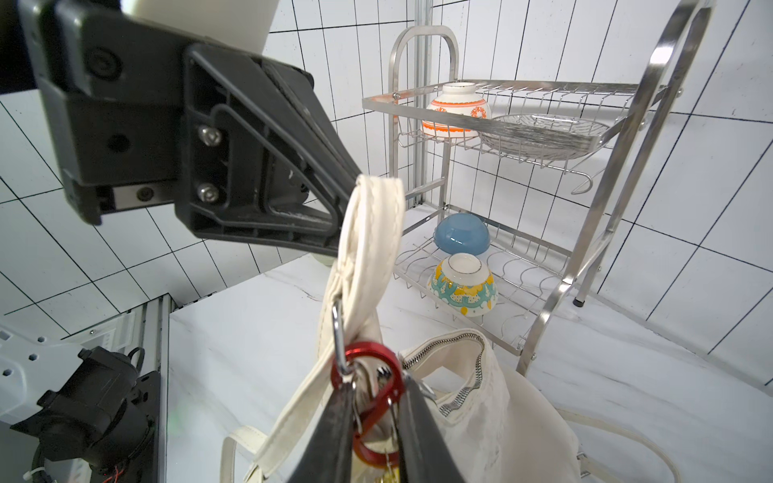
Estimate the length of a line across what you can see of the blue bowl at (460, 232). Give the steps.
Physical span ≈ 10.6 cm
Opposite edges: (435, 232), (489, 234)
Span in the image = √((489 - 435)² + (234 - 232)²) = 54 px
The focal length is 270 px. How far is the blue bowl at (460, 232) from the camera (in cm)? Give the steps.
Distance = focal length × physical span / span in the image = 270 × 10.6 / 54 = 53.0 cm
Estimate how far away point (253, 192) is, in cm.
11.2
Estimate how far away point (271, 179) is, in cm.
11.4
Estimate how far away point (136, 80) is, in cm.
8.2
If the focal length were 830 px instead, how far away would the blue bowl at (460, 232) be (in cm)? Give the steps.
Distance = focal length × physical span / span in the image = 830 × 10.6 / 54 = 162.9 cm
